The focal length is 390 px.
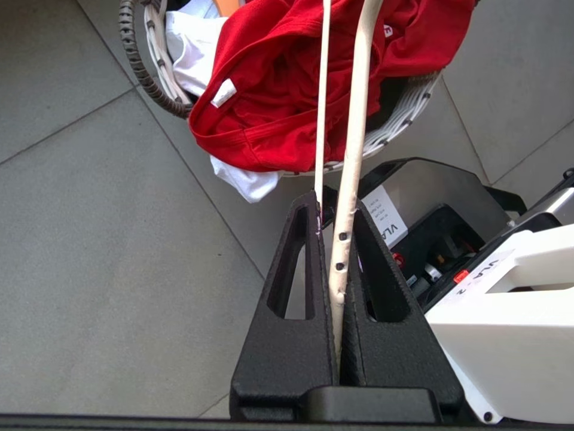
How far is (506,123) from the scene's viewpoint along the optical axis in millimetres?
980

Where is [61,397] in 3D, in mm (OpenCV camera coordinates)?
(-425, 343, 735)

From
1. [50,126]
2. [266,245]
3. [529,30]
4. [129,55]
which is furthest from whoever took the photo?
[529,30]

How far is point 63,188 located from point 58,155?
2.28 inches

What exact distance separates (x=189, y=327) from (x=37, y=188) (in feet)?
1.25

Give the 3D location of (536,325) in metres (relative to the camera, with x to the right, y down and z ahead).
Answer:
(0.179, 0.079, 0.274)

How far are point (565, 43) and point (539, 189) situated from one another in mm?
383

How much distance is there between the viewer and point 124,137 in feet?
2.36

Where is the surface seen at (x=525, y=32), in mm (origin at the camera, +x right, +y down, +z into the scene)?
(596, -457, 963)

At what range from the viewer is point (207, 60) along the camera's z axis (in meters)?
0.43

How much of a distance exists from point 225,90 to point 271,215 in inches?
17.09

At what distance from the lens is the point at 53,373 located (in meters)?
0.72

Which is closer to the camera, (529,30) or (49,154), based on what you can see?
(49,154)

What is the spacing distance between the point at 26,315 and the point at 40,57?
45.0 centimetres

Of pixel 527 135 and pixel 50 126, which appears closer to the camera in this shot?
pixel 50 126

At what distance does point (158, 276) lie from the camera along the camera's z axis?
30.08 inches

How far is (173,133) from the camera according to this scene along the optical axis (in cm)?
74.4

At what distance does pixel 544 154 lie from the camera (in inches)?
40.83

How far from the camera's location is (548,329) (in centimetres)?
26.5

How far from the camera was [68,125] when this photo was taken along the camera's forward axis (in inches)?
27.16

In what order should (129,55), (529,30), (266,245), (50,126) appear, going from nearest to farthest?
(129,55) < (50,126) < (266,245) < (529,30)

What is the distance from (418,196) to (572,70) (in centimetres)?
76.8

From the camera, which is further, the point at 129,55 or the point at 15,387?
the point at 15,387
